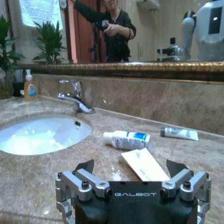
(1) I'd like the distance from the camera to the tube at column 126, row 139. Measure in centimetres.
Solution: Depth: 42.0 centimetres.
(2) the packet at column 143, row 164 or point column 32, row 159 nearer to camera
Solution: The packet at column 143, row 164, I think.
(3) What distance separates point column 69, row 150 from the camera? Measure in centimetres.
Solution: Approximately 45.0 centimetres.
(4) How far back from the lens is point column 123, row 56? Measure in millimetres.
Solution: Somewhere near 1811 millimetres.
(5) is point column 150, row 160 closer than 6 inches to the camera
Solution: No
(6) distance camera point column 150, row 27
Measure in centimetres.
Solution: 269.8 centimetres.
